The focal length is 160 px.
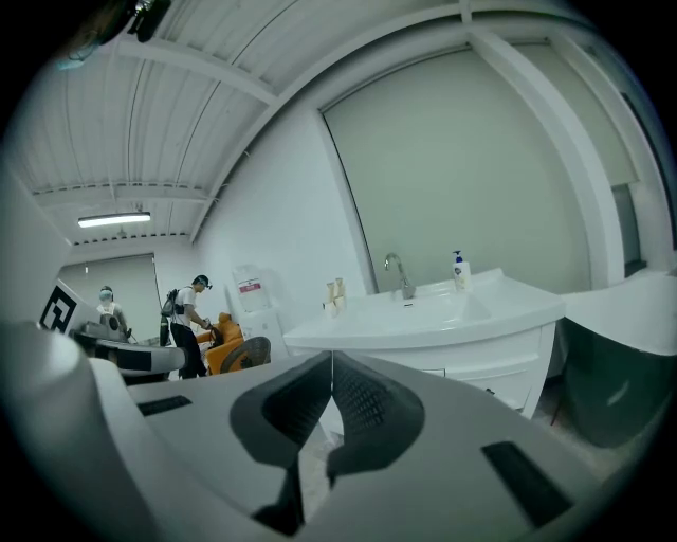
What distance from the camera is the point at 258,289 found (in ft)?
4.780

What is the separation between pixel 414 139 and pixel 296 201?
0.994 m

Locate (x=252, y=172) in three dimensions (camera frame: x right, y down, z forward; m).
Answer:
(-0.973, -1.173, 1.563)

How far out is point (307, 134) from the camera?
109.7cm

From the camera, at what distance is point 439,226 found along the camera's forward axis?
33.73 inches

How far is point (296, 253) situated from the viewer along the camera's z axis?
4.244 ft

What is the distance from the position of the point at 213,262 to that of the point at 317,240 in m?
2.510

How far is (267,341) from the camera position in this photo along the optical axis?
3.574ft

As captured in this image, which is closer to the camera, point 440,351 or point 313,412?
point 313,412

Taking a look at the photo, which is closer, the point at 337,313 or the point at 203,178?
the point at 337,313

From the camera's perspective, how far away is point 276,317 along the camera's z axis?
151.6 centimetres

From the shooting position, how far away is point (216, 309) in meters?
2.776

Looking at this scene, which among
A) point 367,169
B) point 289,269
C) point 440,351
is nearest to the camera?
point 440,351

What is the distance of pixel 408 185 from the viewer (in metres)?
0.918

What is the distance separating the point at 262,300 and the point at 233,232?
1.130 m

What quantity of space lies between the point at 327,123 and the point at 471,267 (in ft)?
5.395

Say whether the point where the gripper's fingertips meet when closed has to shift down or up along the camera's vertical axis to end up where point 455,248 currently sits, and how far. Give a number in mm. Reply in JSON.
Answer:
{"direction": "up", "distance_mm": 199}

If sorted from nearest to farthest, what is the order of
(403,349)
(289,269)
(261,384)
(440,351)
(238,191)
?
(261,384)
(440,351)
(403,349)
(289,269)
(238,191)

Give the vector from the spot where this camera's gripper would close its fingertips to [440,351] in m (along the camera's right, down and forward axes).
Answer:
(0.309, 0.176, 0.280)

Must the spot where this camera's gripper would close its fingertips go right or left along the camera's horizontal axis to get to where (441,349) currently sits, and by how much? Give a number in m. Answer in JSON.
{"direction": "right", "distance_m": 0.310}

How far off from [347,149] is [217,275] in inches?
109.59

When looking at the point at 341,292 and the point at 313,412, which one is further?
the point at 341,292

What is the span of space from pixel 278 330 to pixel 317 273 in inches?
30.21

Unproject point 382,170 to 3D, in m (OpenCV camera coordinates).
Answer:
(0.327, -0.714, 0.992)

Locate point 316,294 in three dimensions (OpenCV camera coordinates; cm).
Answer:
(-14.8, 17.2, 123.0)

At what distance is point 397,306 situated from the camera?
0.793 metres

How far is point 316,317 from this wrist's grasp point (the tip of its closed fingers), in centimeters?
85.4
